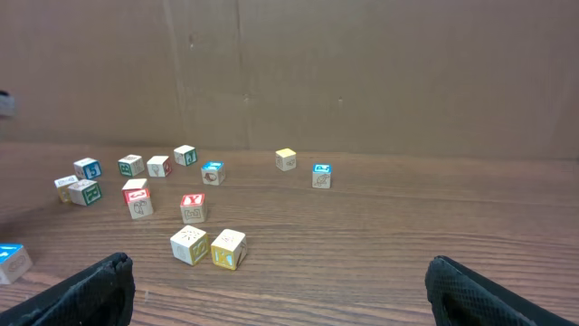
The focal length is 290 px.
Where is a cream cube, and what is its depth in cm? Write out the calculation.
Position in the image: (190, 240)
Edge pixels: (177, 231), (203, 258)
Apparent span = sqrt((203 - 177)**2 + (258 - 231)**2) = 37 px
Real span ~ 4.4 cm
Distance from the camera = focal length * real span / apparent span = 290 * 4.4 / 37 = 34.5 cm
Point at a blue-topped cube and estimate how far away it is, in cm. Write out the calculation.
Position in the image: (14, 259)
Edge pixels: (15, 244), (15, 279)
Apparent span = 279 - 244 = 35 px
Real span ~ 3.9 cm
Distance from the camera = focal length * real span / apparent span = 290 * 3.9 / 35 = 32.3 cm
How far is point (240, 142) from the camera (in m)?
0.654
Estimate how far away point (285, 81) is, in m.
0.580
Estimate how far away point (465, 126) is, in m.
0.574
